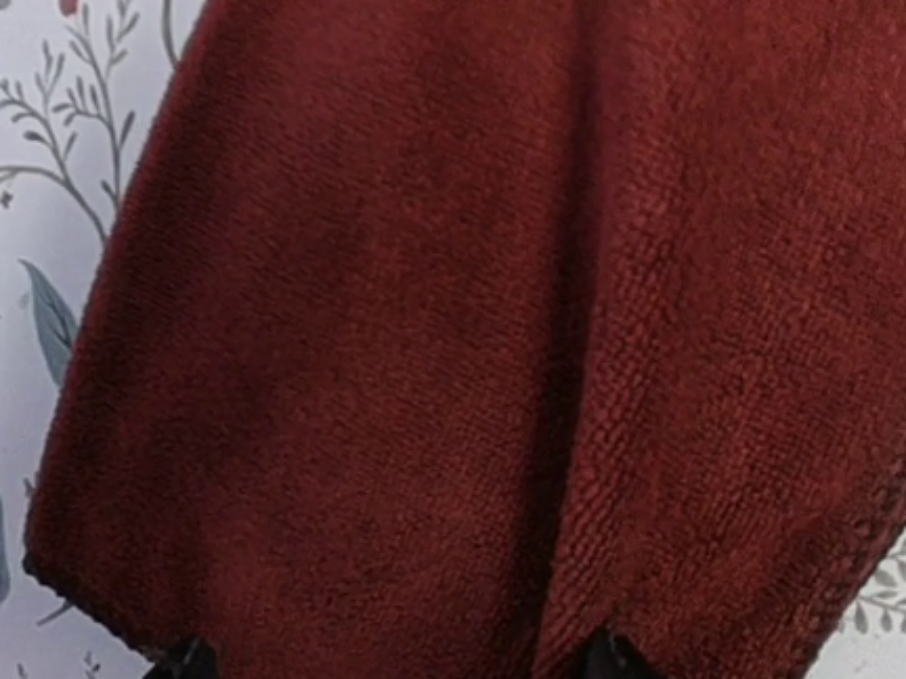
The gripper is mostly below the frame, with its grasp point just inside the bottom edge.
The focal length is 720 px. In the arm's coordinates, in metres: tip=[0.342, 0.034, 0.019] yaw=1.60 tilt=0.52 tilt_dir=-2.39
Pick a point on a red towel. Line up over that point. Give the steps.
Red towel: pixel (596, 214)
Where the gripper would land: (434, 627)
Error right in the image ≈ 0.023 m
Error up in the image ≈ 0.065 m
Image right, in the arm's axes = (cos(yaw), sin(yaw)) = (cos(1.60), sin(1.60)) = (-0.029, 1.000)
Image up, in the arm's axes = (-sin(yaw), cos(yaw)) = (-1.000, -0.029)
Move = error right · image right + error up · image up = 0.023 · (-0.029, 1.000) + 0.065 · (-1.000, -0.029) = (-0.066, 0.021) m
Target = tip + move = (0.342, 0.034) + (-0.066, 0.021) = (0.276, 0.055) m
Distance to move = √((-0.066)² + 0.021²) = 0.069 m
Lined up before moving (within 0.02 m)? 0.069 ≥ 0.02, so no
